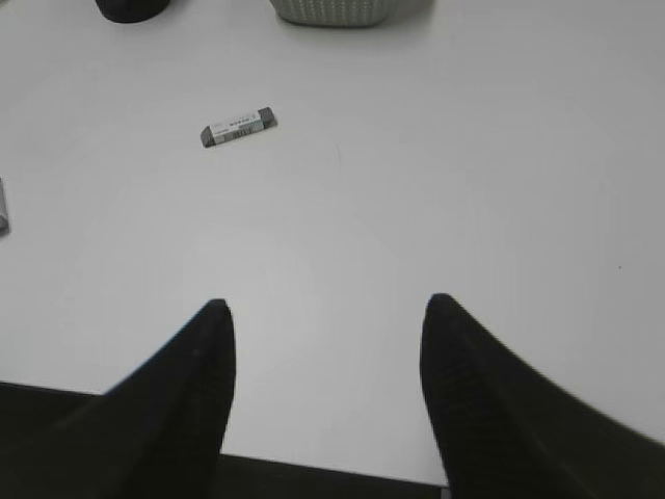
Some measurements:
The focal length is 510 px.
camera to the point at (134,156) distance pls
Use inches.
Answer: ~17.0 in
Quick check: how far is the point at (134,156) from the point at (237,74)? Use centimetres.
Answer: ~12.1 cm
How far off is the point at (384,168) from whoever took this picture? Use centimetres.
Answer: ~41.3 cm
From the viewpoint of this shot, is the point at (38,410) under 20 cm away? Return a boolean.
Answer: false
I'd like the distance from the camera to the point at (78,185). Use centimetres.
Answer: ~42.0 cm
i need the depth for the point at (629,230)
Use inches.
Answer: ~14.8 in
